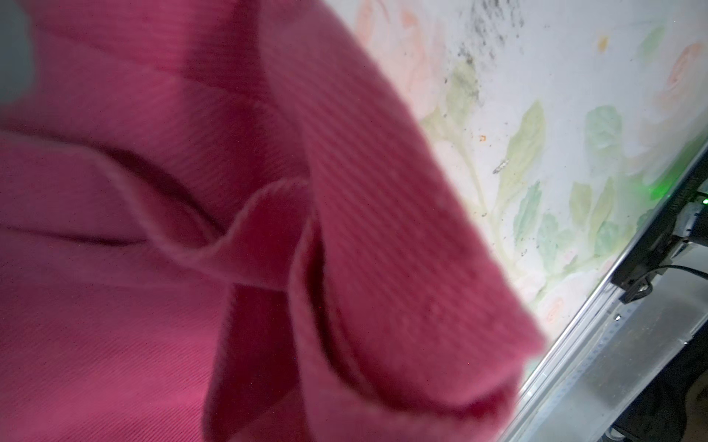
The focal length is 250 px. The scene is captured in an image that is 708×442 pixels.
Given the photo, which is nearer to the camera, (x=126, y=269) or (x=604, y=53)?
(x=126, y=269)

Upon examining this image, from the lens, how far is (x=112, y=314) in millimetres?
81

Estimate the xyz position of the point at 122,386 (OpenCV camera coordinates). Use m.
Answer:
(-0.083, 0.054, 0.089)

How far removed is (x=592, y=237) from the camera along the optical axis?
22.2cm

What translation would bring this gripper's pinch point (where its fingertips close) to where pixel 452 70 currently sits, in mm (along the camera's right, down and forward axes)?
(44, -117, 19)

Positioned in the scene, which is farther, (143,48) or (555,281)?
(555,281)

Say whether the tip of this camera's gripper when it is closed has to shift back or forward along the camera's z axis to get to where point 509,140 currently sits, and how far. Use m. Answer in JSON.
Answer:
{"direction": "forward", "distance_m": 0.047}

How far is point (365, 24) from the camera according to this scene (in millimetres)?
94

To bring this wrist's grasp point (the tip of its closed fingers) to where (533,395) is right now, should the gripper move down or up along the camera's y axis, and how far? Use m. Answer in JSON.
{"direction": "down", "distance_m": 0.152}

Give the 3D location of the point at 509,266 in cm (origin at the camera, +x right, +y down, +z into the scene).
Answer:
(11.9, 2.9, 19.2)

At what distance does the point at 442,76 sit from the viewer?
113mm

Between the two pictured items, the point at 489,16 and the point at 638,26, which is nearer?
the point at 489,16

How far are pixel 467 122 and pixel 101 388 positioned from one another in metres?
0.183

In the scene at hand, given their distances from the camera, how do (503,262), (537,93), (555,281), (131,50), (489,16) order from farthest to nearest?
(555,281)
(503,262)
(537,93)
(489,16)
(131,50)

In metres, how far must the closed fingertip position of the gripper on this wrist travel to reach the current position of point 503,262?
0.145

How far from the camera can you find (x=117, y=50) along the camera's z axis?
62mm

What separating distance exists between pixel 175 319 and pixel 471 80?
0.157m

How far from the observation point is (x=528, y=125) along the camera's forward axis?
0.144 m

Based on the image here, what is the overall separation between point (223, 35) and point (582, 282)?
0.339m

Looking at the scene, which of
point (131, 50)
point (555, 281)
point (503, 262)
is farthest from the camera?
point (555, 281)

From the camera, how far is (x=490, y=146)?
0.139 m

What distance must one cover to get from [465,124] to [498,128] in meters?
0.023

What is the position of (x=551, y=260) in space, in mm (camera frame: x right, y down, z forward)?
(167, 27, 211)

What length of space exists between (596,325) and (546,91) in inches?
12.17

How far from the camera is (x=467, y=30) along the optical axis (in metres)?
0.109

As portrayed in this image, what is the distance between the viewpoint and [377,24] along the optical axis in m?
0.096

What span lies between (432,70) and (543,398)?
423mm
